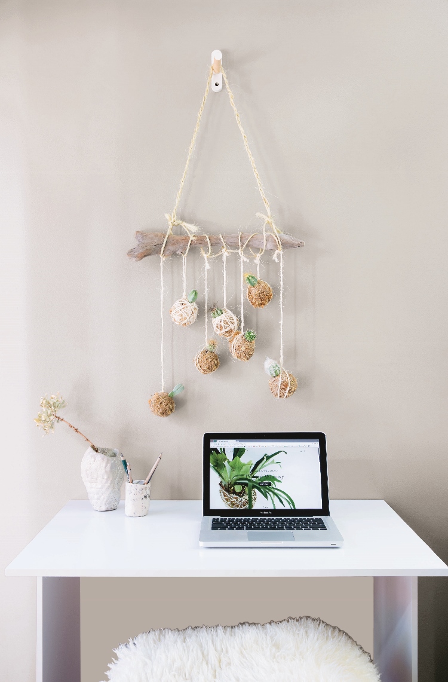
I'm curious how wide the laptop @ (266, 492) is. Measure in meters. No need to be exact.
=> 0.3 m
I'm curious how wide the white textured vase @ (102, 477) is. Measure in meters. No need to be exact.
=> 0.1 m
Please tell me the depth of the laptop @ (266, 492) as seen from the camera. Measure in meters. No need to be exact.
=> 1.6 m
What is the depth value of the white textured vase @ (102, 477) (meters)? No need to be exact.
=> 1.7 m
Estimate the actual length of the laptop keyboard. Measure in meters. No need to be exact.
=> 0.3 m
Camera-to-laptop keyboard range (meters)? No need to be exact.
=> 1.5 m
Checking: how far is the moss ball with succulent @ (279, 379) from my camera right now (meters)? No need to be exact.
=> 1.7 m
